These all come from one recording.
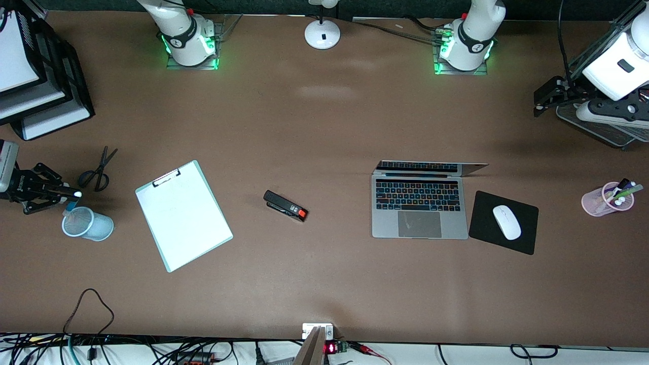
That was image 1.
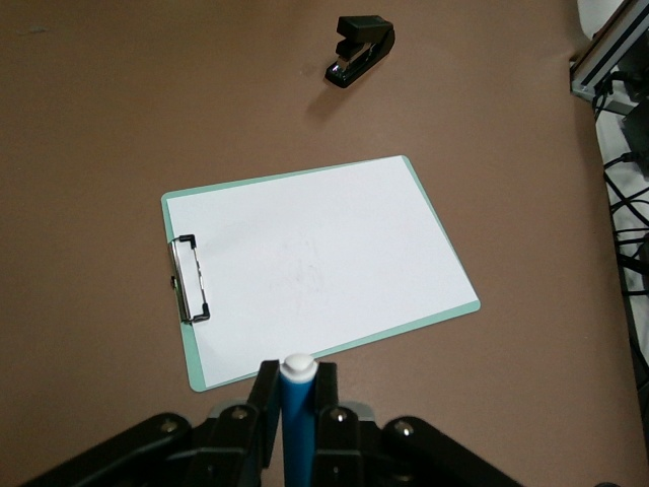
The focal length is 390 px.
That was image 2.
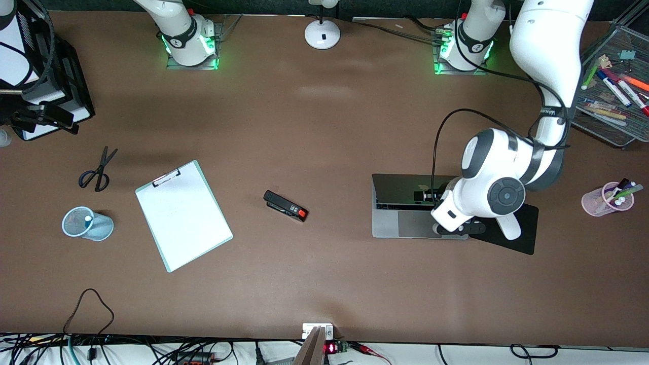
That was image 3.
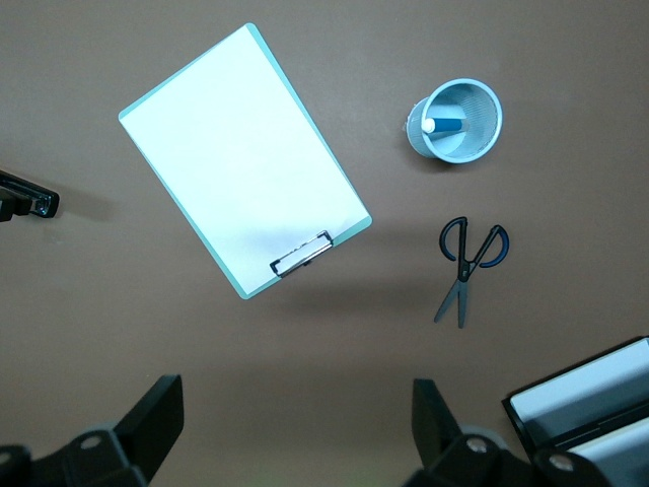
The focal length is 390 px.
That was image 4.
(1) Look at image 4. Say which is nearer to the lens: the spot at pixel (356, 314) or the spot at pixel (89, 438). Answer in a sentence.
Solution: Looking at the spot at pixel (356, 314) and the spot at pixel (89, 438), what sits nearer the lens is the spot at pixel (89, 438).
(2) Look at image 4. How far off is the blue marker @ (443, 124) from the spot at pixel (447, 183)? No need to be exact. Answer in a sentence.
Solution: As the crow flies, the spot at pixel (447, 183) to the blue marker @ (443, 124) is 11 cm.
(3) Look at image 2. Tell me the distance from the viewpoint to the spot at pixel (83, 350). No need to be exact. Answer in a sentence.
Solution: Looking through the camera, the spot at pixel (83, 350) is about 35 cm away.
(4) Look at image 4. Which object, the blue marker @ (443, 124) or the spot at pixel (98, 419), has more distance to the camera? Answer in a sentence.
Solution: Of the blue marker @ (443, 124) and the spot at pixel (98, 419), the one farther from the camera is the spot at pixel (98, 419).
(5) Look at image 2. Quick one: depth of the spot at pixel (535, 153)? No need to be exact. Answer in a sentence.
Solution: The camera is separated from the spot at pixel (535, 153) by 57 cm.
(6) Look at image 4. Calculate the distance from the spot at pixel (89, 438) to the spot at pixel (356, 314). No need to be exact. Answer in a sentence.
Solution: The vector from the spot at pixel (89, 438) to the spot at pixel (356, 314) has a length of 49 cm.
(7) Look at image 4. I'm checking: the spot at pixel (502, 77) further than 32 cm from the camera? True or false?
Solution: true
